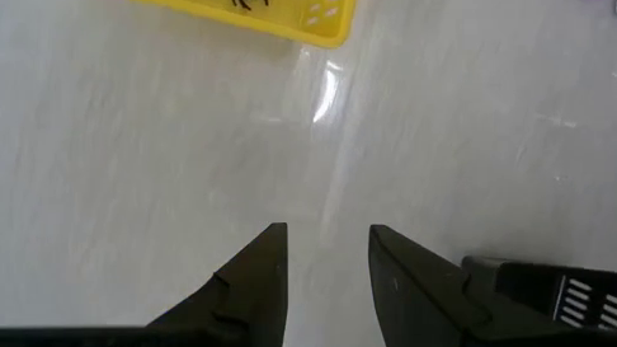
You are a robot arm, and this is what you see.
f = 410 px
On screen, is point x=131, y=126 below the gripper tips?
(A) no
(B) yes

A

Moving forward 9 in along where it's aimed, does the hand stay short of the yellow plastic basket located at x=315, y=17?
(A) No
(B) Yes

A

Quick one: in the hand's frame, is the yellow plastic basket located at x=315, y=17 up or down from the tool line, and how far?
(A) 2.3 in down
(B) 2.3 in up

B

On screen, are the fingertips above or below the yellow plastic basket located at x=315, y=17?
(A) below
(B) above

A

